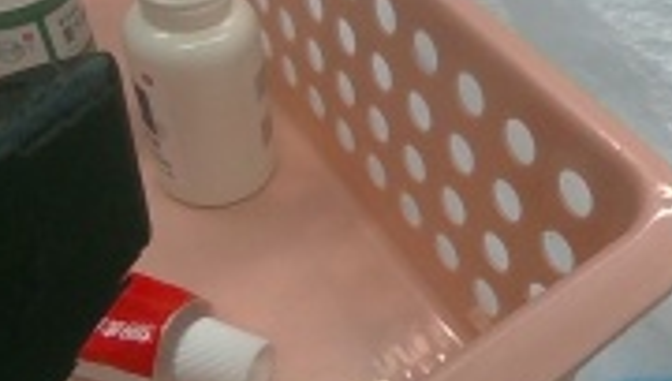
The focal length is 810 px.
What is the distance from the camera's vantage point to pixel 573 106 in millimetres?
129

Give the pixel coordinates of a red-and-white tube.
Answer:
(151, 341)

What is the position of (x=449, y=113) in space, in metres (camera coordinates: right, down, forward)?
(0.023, -0.015, 0.161)

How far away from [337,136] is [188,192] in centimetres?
4.0

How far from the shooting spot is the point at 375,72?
18.4 centimetres

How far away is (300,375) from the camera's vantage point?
192 millimetres

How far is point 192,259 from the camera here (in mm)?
214

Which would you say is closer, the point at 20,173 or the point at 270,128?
the point at 20,173

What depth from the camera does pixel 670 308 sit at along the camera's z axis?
19.8 centimetres

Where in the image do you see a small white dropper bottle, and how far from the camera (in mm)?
[196, 76], 191 mm

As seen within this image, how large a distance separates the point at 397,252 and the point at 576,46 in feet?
0.357

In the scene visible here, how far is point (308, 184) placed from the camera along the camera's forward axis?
0.228 metres

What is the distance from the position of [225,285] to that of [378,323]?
0.039 m

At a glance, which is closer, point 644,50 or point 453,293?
point 453,293

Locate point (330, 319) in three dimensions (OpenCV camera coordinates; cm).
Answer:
(0.0, 3.0, 20.1)

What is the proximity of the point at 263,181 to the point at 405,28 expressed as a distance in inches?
2.95

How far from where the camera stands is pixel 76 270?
3.12 inches

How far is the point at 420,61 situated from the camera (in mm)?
164
